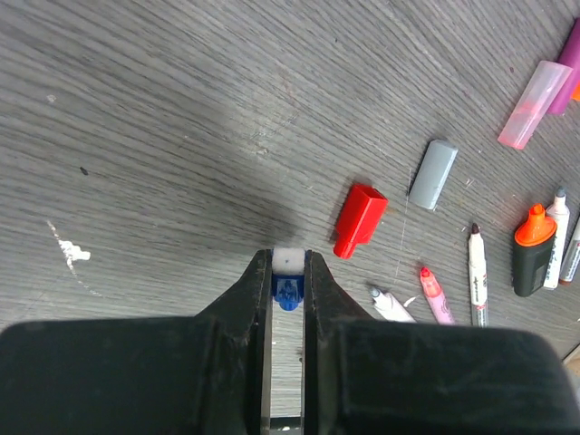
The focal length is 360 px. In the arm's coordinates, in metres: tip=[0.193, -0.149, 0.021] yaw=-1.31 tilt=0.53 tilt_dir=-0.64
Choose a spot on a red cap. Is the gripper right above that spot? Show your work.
Red cap: pixel (365, 206)
Spot straight below the gripper: (275, 245)
Gap right in the image ≈ 0.035 m
Gap up in the image ≈ 0.020 m
Image right, in the arm's axes = (cos(yaw), sin(yaw)) = (cos(-1.31), sin(-1.31)) = (0.258, -0.966)
Image up, in the arm's axes = (-sin(yaw), cos(yaw)) = (0.966, 0.258)
Move = gap right × image right + gap up × image up = 0.035 × (0.258, -0.966) + 0.020 × (0.966, 0.258) = (0.028, -0.029) m
Goal = tip + move = (0.193, -0.149) + (0.028, -0.029) = (0.221, -0.178) m
Length of the move = √(0.028² + (-0.029)²) = 0.040 m
Lined up (within 0.02 m)? 0.040 ≥ 0.02, so no
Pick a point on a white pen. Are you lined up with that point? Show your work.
White pen: pixel (478, 274)
Spot straight below the gripper: (275, 245)
Gap right in the image ≈ 0.136 m
Gap up in the image ≈ -0.055 m
Image right, in the arm's axes = (cos(yaw), sin(yaw)) = (cos(-1.31), sin(-1.31)) = (0.258, -0.966)
Image up, in the arm's axes = (-sin(yaw), cos(yaw)) = (0.966, 0.258)
Move = gap right × image right + gap up × image up = 0.136 × (0.258, -0.966) + (-0.055) × (0.966, 0.258) = (-0.018, -0.146) m
Goal = tip + move = (0.193, -0.149) + (-0.018, -0.146) = (0.175, -0.295) m
Length of the move = √((-0.018)² + (-0.146)²) = 0.147 m
Lined up (within 0.02 m)? 0.147 ≥ 0.02, so no
